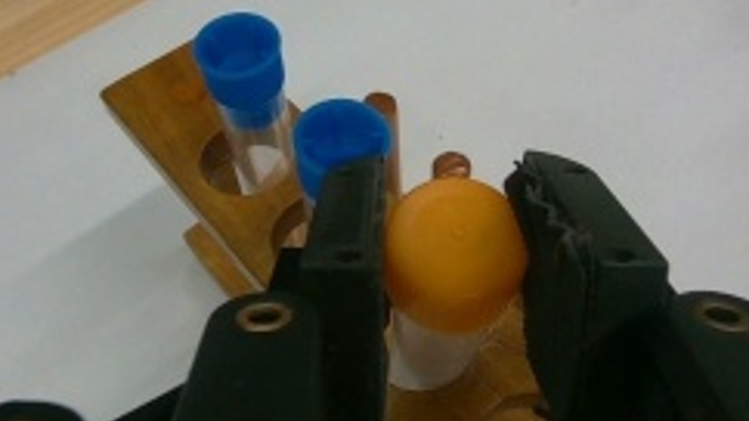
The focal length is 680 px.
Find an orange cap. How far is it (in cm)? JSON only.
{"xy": [456, 252], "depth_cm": 8.6}
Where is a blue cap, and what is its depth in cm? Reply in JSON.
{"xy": [342, 131], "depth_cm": 9.9}
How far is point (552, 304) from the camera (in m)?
0.082
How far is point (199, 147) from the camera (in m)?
0.160
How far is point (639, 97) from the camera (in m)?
0.274
